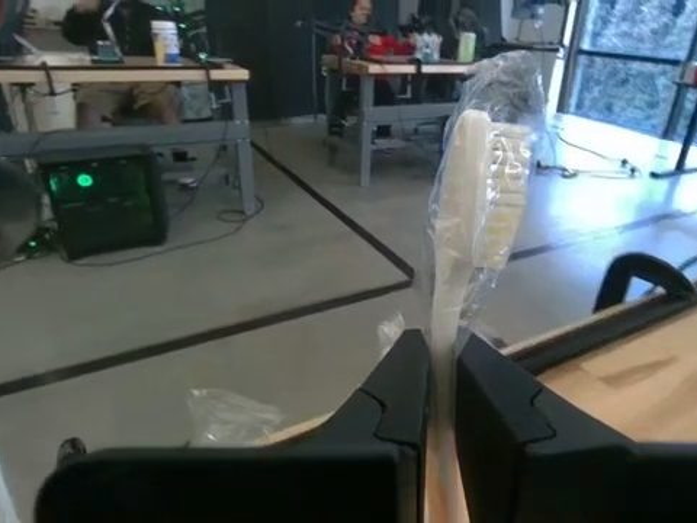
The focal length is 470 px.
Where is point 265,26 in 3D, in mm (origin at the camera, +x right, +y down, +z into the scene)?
(-729, -2077, 4256)

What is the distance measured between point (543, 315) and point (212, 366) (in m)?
1.367

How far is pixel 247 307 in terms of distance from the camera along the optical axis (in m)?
2.109

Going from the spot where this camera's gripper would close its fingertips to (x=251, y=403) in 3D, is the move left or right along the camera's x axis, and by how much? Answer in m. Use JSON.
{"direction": "left", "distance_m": 0.337}

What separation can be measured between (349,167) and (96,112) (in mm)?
1843

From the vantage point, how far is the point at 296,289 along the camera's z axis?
2232 millimetres

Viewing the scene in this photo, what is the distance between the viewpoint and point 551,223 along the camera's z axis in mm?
2889

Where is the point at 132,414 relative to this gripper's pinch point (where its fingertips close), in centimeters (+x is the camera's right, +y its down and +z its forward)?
(-70.7, 47.2, 146.0)

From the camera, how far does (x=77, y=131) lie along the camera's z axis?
256.9 centimetres

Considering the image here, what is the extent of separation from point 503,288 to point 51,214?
230.5cm

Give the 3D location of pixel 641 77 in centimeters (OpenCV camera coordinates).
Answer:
(282.4, -177.8, 425.6)

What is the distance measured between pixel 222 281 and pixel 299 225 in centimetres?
73.2

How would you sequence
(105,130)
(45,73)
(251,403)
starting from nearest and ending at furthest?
(251,403) → (45,73) → (105,130)

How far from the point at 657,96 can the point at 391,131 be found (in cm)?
265.3

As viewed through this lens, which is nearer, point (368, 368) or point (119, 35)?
point (368, 368)

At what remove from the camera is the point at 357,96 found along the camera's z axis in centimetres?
350.0

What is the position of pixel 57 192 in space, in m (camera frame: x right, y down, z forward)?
(-1.388, -0.330, 2.392)

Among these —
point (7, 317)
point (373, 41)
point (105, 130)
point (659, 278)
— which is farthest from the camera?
point (373, 41)

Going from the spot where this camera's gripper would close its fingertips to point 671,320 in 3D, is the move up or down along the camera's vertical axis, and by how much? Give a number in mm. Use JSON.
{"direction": "down", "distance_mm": 45}

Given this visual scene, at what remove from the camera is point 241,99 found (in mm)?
2815

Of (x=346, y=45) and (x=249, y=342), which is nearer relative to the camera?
(x=249, y=342)

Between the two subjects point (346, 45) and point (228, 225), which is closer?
point (228, 225)

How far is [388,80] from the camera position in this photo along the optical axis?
3377mm

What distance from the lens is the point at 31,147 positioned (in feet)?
7.940

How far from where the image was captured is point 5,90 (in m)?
2.567

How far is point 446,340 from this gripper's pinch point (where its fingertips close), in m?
0.016

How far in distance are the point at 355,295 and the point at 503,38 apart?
8.949ft
